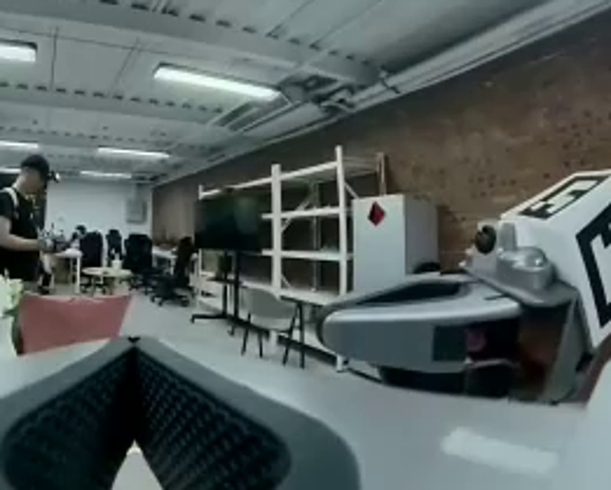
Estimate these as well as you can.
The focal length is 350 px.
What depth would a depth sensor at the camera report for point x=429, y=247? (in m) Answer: 3.44 m
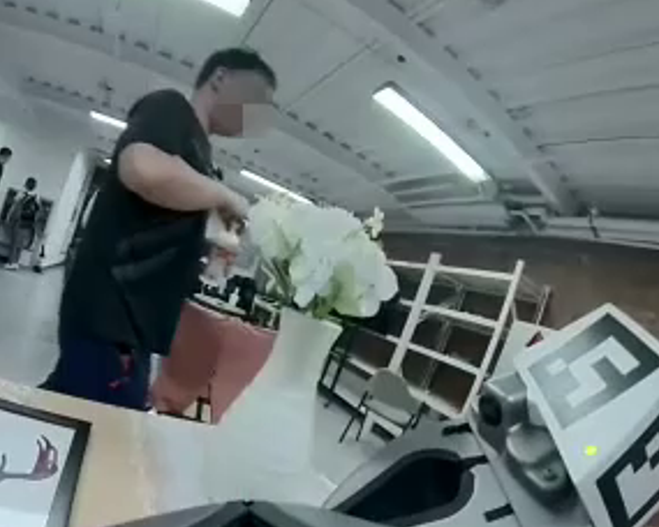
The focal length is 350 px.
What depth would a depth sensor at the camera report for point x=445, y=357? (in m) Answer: 3.39 m
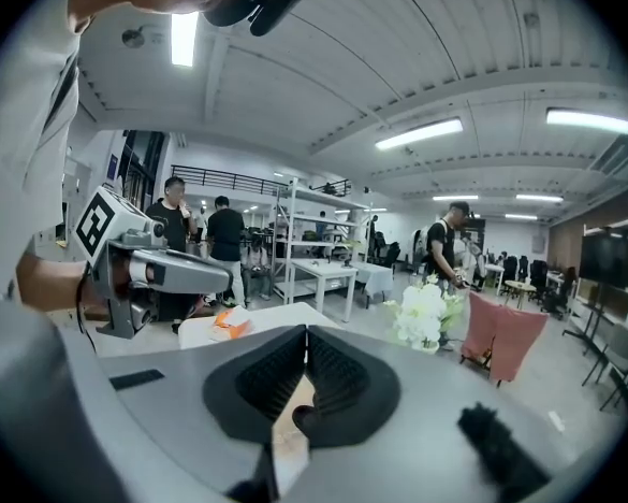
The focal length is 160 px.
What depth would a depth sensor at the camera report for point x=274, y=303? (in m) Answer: 2.64 m
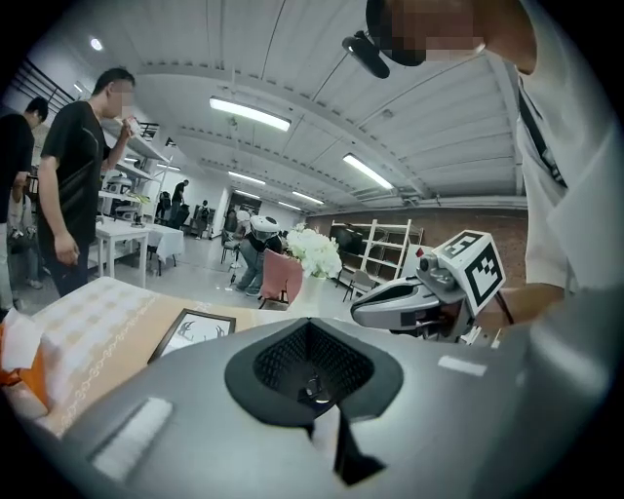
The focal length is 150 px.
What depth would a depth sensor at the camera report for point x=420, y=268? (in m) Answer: 0.18 m
